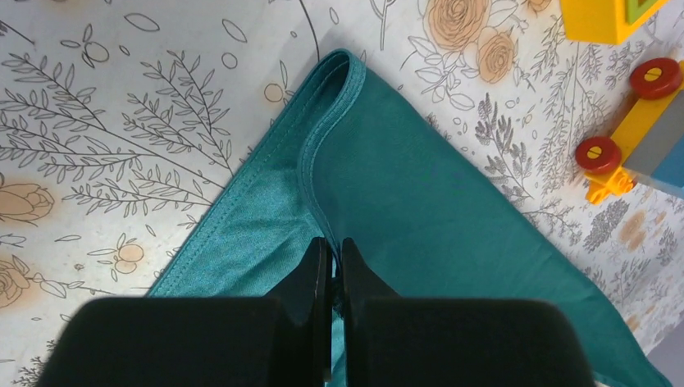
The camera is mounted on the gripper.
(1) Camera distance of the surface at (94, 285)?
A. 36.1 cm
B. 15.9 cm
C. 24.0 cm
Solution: B
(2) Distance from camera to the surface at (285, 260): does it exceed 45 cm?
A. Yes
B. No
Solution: B
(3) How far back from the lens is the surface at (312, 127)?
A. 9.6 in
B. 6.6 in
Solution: B
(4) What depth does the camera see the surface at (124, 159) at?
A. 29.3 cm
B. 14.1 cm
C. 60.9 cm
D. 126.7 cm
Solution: B
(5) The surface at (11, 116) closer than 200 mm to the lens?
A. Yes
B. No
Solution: A
